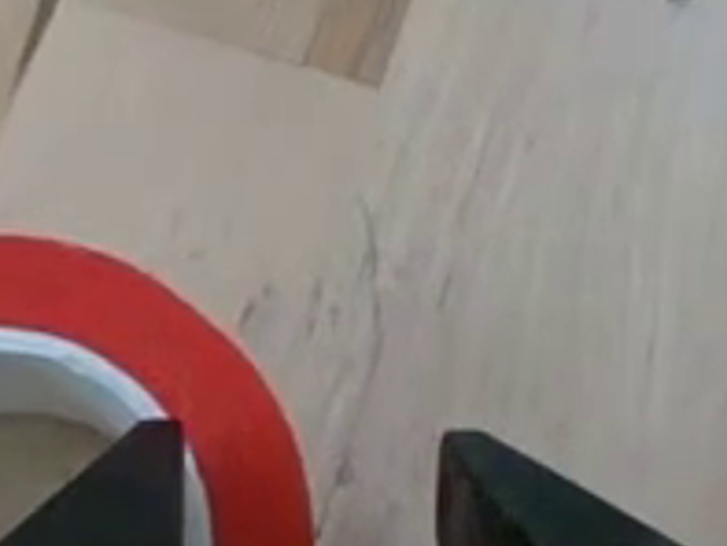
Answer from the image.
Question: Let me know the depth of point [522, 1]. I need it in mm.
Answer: 162 millimeters.

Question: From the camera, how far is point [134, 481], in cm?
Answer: 9.1 centimeters.

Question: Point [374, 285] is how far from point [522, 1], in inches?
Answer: 1.8 inches.

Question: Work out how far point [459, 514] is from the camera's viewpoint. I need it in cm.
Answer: 10.0 centimeters.

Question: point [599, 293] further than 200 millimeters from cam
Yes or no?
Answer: No.

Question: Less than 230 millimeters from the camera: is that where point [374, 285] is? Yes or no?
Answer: Yes.

